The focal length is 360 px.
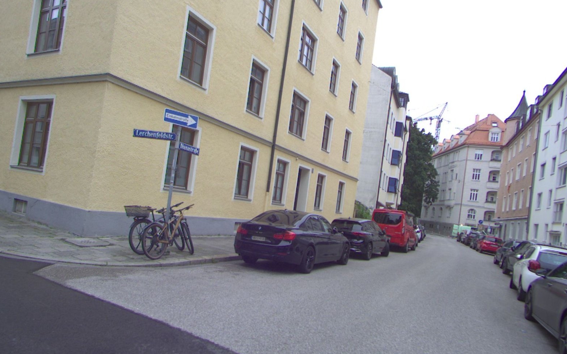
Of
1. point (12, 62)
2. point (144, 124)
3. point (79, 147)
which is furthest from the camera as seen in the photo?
point (12, 62)

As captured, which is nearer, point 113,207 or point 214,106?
point 113,207

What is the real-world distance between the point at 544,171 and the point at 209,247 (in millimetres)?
35986

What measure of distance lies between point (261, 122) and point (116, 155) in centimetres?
684

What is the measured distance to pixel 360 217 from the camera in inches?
1091

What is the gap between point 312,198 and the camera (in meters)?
20.0

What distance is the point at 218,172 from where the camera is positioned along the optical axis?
12.8 m

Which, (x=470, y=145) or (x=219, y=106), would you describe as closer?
(x=219, y=106)

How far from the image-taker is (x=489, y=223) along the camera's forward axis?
6746 centimetres

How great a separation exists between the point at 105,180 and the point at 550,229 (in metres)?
33.2

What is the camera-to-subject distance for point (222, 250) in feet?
31.6

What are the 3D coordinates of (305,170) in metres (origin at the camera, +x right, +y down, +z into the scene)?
(1.17, -0.31, 19.62)

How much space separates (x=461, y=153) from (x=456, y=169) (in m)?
3.36

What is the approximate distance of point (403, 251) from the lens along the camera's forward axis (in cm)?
1933

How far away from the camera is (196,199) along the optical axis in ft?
39.0

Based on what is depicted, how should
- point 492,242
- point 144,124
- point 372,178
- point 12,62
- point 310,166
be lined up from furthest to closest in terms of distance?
point 372,178
point 492,242
point 310,166
point 12,62
point 144,124

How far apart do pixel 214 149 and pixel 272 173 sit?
4130mm

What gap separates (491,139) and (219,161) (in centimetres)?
7450

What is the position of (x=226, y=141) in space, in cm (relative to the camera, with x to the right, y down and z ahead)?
(-208, -124, 1306)

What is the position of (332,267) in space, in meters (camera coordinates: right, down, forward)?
(1.39, 2.48, 10.13)

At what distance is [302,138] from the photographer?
18.3 m

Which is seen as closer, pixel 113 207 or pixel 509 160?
pixel 113 207

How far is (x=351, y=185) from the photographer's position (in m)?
25.6
